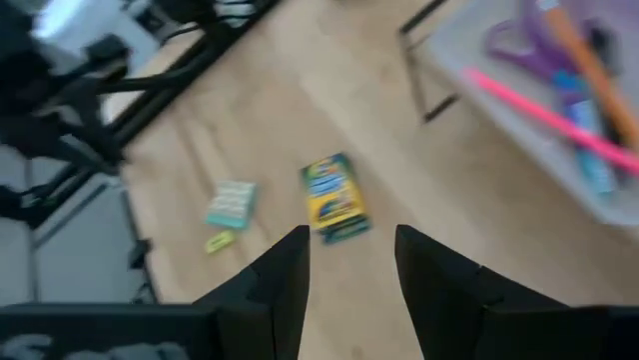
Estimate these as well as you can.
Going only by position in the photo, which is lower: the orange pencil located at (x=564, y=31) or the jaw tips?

the jaw tips

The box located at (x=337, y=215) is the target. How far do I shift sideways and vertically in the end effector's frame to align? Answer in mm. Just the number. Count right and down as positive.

12, 140

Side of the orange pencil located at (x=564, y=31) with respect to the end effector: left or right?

right

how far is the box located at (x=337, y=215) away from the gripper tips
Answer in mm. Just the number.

329

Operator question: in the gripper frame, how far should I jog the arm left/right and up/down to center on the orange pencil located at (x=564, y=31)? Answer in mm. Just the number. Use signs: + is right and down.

189, -79

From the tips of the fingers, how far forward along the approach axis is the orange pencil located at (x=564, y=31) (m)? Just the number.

0.193

